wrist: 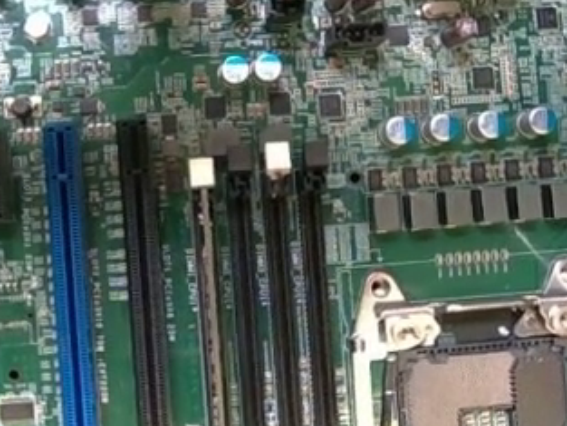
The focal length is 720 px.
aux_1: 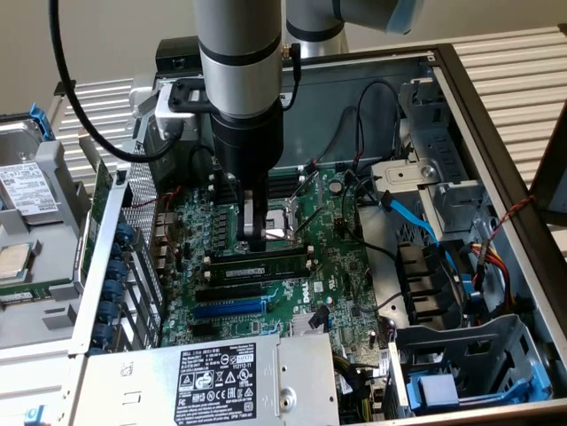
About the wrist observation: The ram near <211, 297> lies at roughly 0.20 meters from the camera.
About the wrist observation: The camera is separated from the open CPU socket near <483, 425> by 0.22 meters.
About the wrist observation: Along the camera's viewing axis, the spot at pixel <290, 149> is 0.21 meters out.
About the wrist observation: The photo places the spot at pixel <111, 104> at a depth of 0.20 meters.
